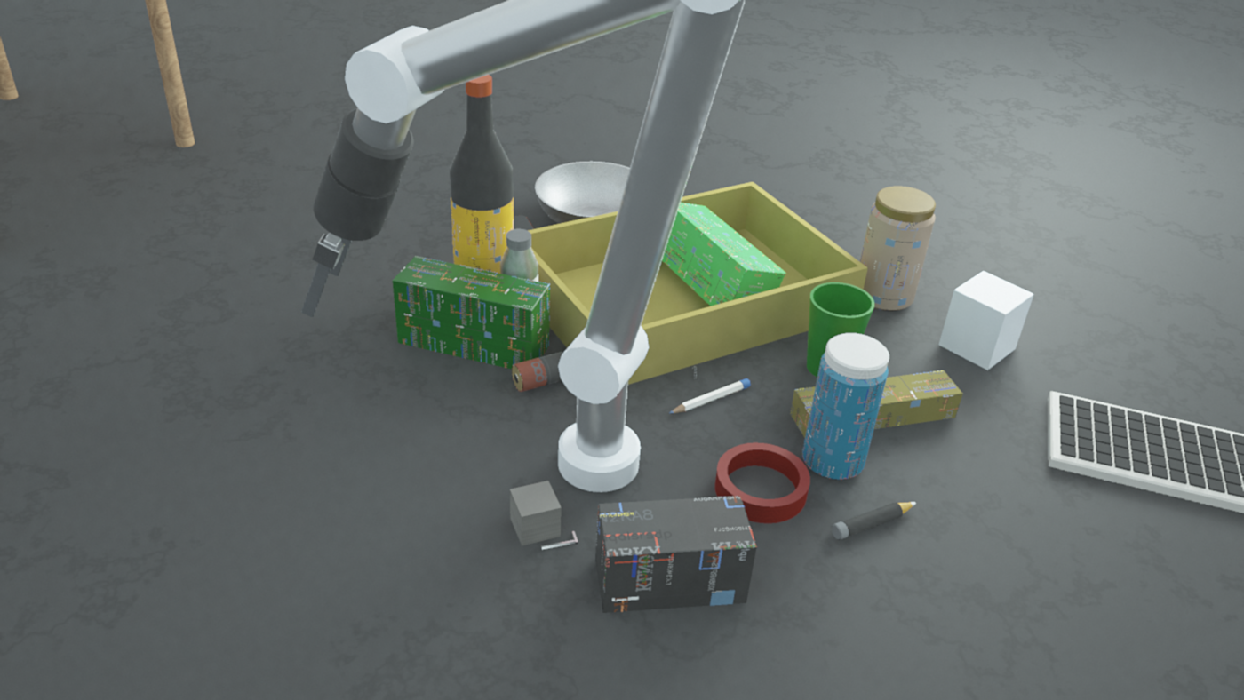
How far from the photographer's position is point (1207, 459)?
3.784 feet

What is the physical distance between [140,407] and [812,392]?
2.460 ft

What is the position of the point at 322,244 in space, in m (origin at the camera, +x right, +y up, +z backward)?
(-0.297, 0.104, -1.036)

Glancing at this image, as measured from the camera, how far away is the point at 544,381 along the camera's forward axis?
1.208m

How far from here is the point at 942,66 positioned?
2158mm

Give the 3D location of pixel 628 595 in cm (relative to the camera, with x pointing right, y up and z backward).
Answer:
(0.6, -22.3, -94.7)

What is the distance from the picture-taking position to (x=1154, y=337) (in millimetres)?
1378

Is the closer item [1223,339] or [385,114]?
[385,114]

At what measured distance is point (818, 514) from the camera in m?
1.076

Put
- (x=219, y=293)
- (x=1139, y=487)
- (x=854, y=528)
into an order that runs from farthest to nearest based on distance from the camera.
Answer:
(x=219, y=293), (x=1139, y=487), (x=854, y=528)

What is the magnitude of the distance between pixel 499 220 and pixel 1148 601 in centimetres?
81.1

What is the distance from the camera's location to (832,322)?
1.204m

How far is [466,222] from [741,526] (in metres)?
0.533

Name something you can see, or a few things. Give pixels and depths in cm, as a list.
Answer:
- jar (845, 406): 105.6 cm
- bowl (581, 190): 159.1 cm

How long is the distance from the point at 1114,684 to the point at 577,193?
0.991m

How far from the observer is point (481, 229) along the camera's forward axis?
1265mm

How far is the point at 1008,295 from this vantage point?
1282mm

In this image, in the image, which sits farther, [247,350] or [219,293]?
[219,293]
